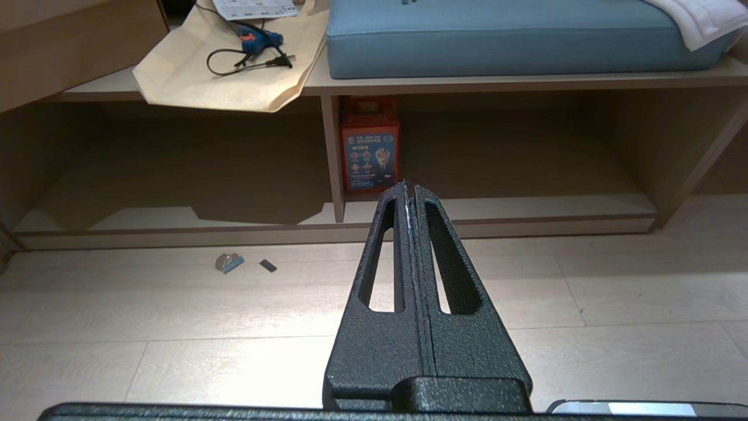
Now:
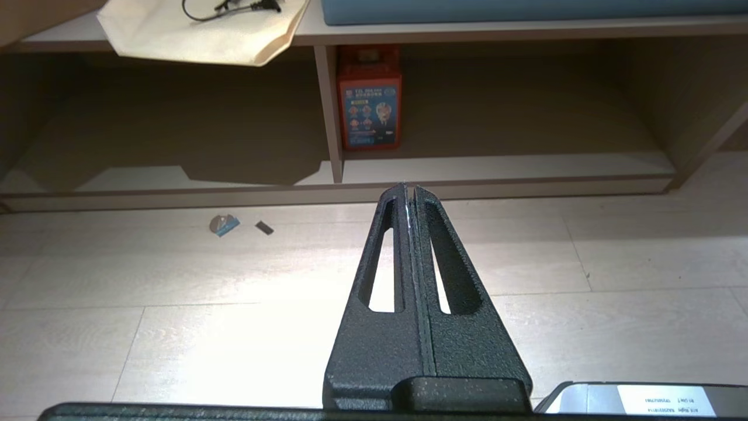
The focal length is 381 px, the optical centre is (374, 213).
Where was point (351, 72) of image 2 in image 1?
[353, 121]
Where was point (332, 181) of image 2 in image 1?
[333, 221]
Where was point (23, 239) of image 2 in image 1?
[34, 276]
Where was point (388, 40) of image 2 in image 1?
[386, 91]
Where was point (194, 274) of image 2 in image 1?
[198, 309]
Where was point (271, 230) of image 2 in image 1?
[274, 268]
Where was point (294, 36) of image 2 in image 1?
[304, 87]
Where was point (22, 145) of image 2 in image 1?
[43, 187]
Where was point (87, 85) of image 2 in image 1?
[108, 134]
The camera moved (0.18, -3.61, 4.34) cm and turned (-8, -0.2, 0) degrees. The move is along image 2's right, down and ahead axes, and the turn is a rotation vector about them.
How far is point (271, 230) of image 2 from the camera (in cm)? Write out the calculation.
In image 1: (274, 268)
Lens distortion: small
With the camera's turn undone = (274, 268) rotated by (8, 0.2, 0) degrees = (276, 214)
Parallax in y = 214 - 230 = -16 px
Pixels from centre = 214 - 213 = 1 px
Depth = (focal length · move down - pixels from centre · move ahead) / parallax = (381 · (-3.61) - 1 · 4.34) / (-16) = (-1375.41 - 4.34) / (-16) = -1379.75 / (-16) = 86.2 cm
